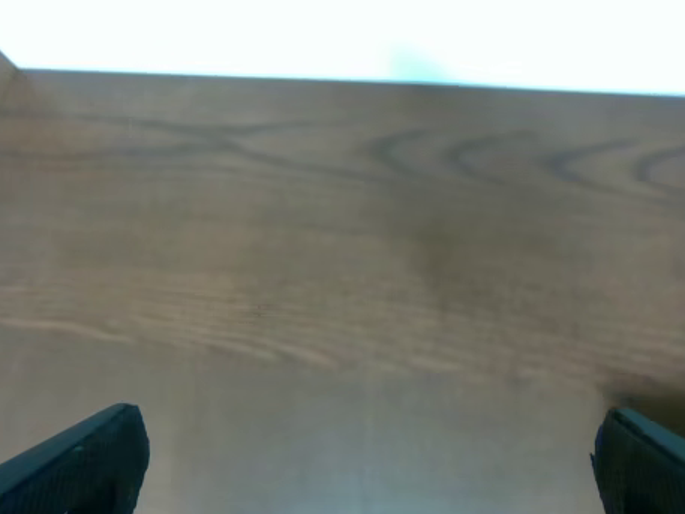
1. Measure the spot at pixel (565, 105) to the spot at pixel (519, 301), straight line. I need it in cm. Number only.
25.0
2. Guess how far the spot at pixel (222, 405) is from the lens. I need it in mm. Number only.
485
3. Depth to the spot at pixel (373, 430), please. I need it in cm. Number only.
45.5
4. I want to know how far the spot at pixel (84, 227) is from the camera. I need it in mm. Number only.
586
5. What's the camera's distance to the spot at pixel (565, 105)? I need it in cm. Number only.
55.8
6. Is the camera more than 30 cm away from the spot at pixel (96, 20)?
yes
